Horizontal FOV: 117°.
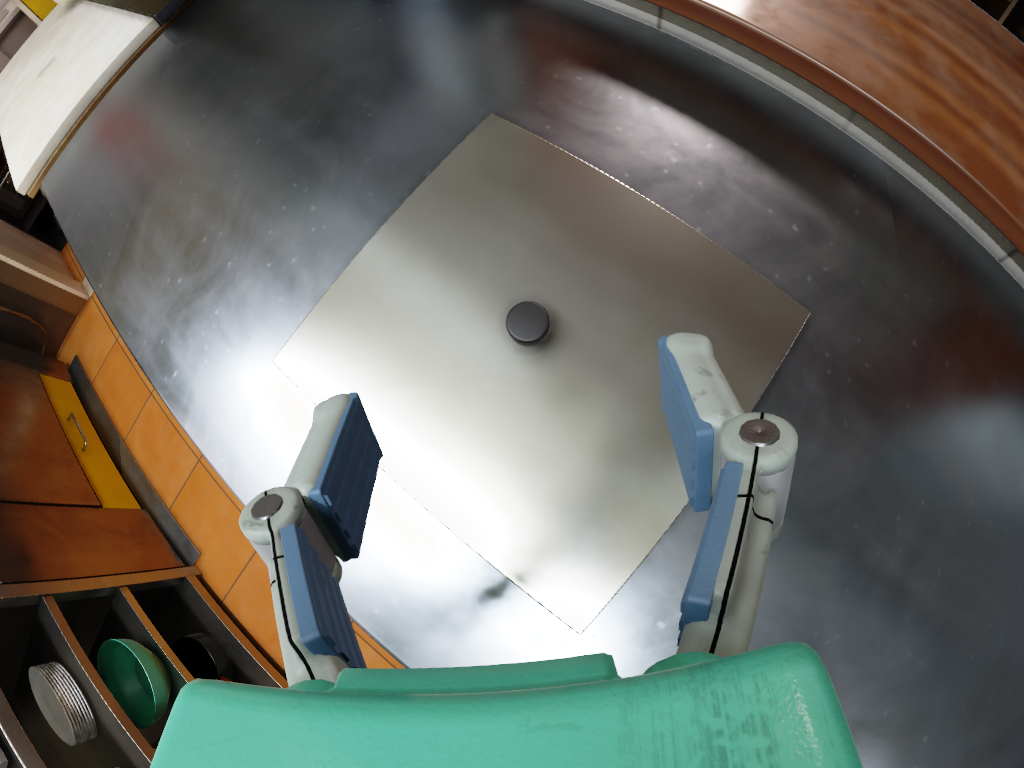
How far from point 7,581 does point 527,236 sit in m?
1.242

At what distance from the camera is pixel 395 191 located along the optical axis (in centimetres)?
37.9

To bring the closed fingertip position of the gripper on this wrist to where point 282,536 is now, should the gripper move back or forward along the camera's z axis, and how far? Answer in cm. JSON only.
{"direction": "back", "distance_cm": 4.1}

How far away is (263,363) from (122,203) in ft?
1.115

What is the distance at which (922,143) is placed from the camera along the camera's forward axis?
27.2 cm

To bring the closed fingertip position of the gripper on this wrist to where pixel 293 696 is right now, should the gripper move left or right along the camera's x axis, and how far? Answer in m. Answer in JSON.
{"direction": "left", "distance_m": 0.023}

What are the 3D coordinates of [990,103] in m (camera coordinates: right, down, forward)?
(0.451, -0.264, 0.262)

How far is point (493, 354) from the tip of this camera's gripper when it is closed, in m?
0.211

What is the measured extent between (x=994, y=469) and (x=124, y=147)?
994 millimetres

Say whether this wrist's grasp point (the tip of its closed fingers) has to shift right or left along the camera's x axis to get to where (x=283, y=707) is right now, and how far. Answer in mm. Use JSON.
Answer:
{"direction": "left", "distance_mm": 23}

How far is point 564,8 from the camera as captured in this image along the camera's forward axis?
405mm

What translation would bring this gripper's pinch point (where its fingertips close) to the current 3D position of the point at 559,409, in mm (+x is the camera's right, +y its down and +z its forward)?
(31, 8, 195)

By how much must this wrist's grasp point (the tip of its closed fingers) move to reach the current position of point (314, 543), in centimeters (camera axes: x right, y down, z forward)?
(-4.1, 2.5, -3.0)

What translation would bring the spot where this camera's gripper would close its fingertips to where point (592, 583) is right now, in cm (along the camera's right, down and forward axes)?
(5.1, 11.7, 17.0)

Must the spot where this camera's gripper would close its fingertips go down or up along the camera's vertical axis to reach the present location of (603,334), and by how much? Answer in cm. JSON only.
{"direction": "up", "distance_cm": 4.1}

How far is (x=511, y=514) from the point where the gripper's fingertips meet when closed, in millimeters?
200

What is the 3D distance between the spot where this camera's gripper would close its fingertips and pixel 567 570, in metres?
0.208

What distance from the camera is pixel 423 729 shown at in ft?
0.122

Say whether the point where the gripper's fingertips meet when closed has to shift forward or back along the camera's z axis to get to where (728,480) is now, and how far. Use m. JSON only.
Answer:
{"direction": "back", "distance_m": 0.050}

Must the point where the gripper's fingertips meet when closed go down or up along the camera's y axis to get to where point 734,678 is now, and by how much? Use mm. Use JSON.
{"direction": "down", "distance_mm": 17}
